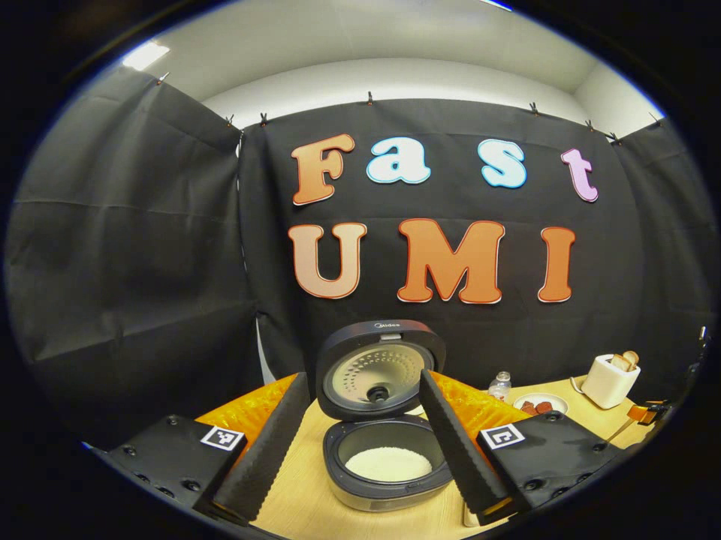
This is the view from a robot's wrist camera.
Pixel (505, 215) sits 71 cm from the camera.
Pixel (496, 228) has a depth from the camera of 72 cm.
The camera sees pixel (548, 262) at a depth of 67 cm.
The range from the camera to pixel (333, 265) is 90 cm.
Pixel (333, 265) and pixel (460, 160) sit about 66 cm from each other.
